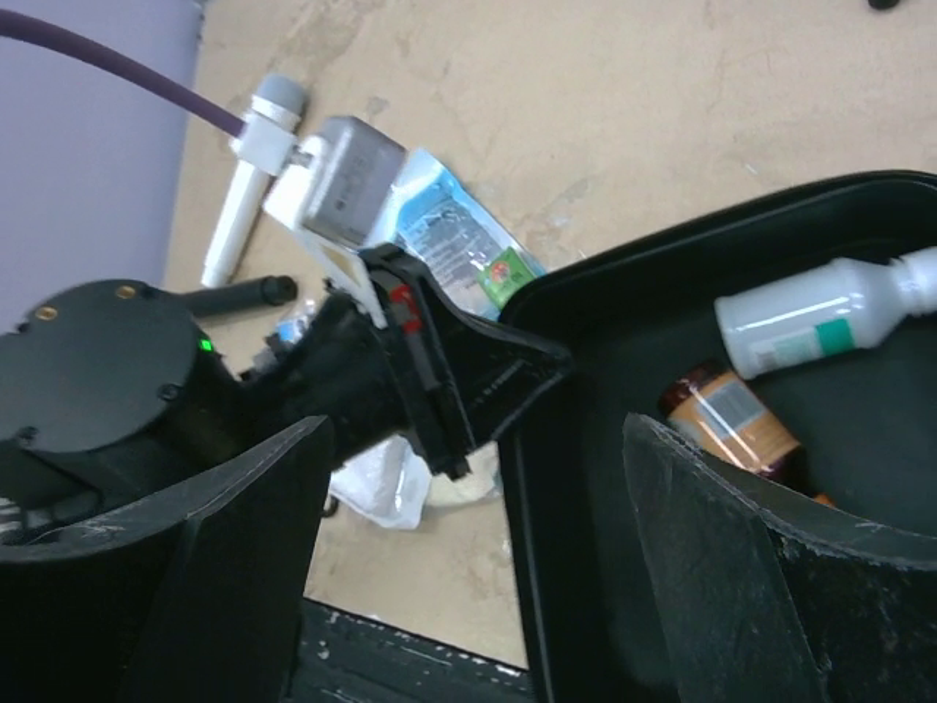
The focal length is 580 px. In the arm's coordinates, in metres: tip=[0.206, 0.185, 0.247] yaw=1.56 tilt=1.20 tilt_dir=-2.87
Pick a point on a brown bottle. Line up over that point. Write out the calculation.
Brown bottle: at (710, 406)
Spot straight below the gripper: (708, 467)
Error right in the picture ≈ 0.015 m
Error up in the picture ≈ 0.028 m
Picture right, in the arm's axes = (cos(yaw), sin(yaw)) = (cos(1.56), sin(1.56)) = (0.011, 1.000)
Picture up, in the arm's axes = (-sin(yaw), cos(yaw)) = (-1.000, 0.011)
Move = error right × picture right + error up × picture up = 0.015 × (0.011, 1.000) + 0.028 × (-1.000, 0.011) = (-0.028, 0.015) m
New position = tip + move = (0.206, 0.185) + (-0.028, 0.015) = (0.178, 0.200) m
Length of the move = √((-0.028)² + 0.015²) = 0.032 m
Already lined up (within 0.02 m)? 0.032 ≥ 0.02, so no
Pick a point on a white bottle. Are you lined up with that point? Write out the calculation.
White bottle: at (835, 308)
Spot straight below the gripper: (708, 467)
Error right in the picture ≈ 0.075 m
Error up in the picture ≈ 0.069 m
Picture right, in the arm's axes = (cos(yaw), sin(yaw)) = (cos(1.56), sin(1.56)) = (0.011, 1.000)
Picture up, in the arm's axes = (-sin(yaw), cos(yaw)) = (-1.000, 0.011)
Move = error right × picture right + error up × picture up = 0.075 × (0.011, 1.000) + 0.069 × (-1.000, 0.011) = (-0.068, 0.076) m
New position = tip + move = (0.206, 0.185) + (-0.068, 0.076) = (0.138, 0.261) m
Length of the move = √((-0.068)² + 0.076²) = 0.102 m
Lined up (within 0.02 m)? 0.102 ≥ 0.02, so no
